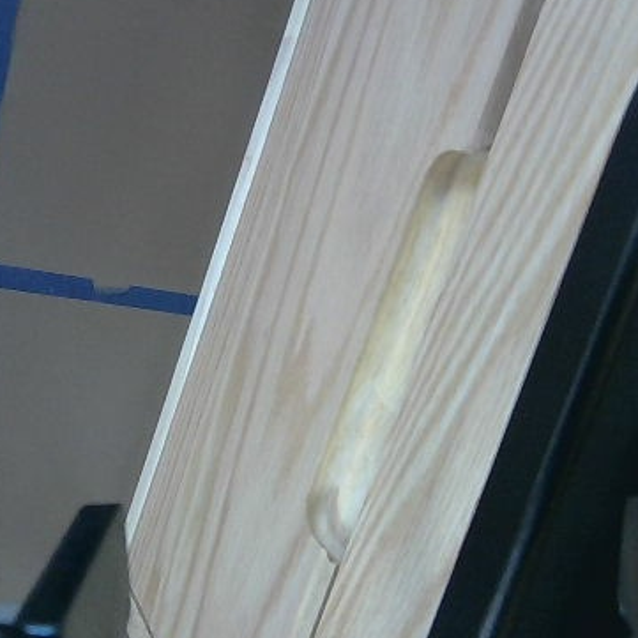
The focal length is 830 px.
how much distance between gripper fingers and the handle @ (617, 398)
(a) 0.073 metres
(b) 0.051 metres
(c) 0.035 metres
(b) 0.051 metres
